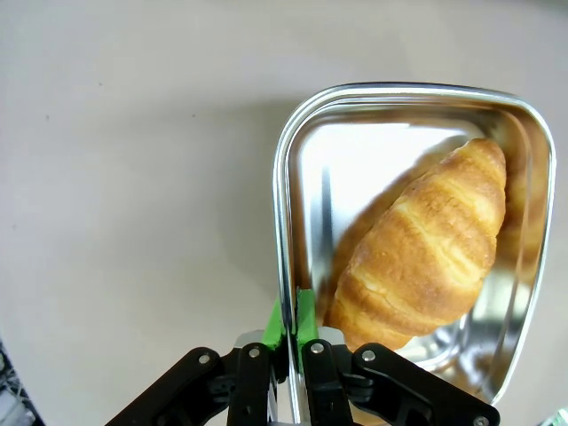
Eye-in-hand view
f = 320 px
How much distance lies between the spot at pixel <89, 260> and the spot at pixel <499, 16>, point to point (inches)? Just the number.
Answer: 15.4
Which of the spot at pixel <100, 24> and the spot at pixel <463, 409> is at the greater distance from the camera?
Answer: spot at pixel <100, 24>
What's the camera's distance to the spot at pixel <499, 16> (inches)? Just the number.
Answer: 7.6
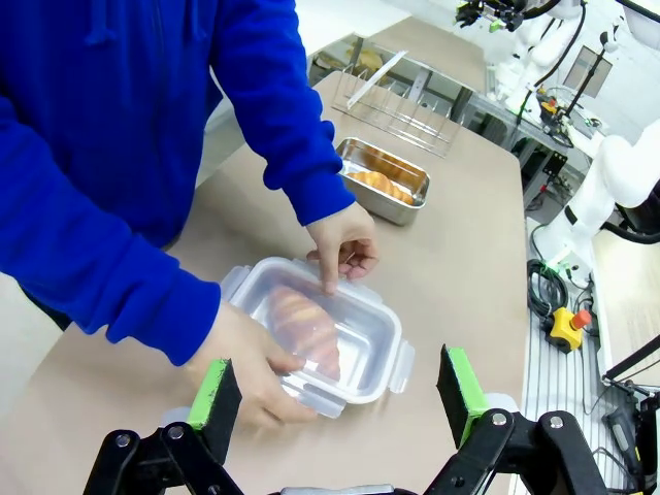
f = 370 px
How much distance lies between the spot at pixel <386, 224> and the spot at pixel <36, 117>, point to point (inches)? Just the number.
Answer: 21.3
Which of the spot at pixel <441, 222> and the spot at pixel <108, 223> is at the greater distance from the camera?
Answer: spot at pixel <441, 222>
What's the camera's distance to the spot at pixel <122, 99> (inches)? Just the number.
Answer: 12.1
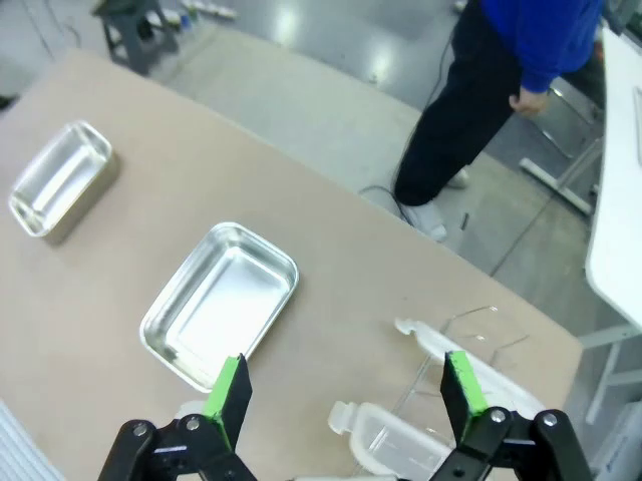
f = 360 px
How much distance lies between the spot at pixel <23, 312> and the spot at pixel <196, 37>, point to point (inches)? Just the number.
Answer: 81.3
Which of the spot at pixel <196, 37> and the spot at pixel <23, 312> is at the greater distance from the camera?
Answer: spot at pixel <196, 37>
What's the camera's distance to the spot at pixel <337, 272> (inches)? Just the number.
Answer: 18.6
